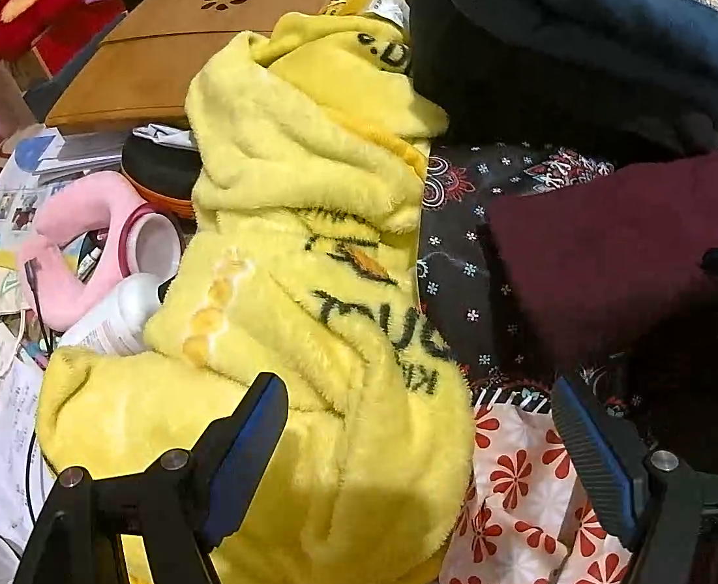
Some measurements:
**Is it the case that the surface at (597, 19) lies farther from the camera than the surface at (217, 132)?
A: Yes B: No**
B: No

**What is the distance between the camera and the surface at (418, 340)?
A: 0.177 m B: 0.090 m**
A: 0.177 m

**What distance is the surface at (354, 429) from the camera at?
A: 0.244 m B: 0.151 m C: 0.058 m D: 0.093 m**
B: 0.151 m

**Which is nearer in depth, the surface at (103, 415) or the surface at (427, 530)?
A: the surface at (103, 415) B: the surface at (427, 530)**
B: the surface at (427, 530)

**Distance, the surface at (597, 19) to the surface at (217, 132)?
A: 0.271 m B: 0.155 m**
A: 0.271 m

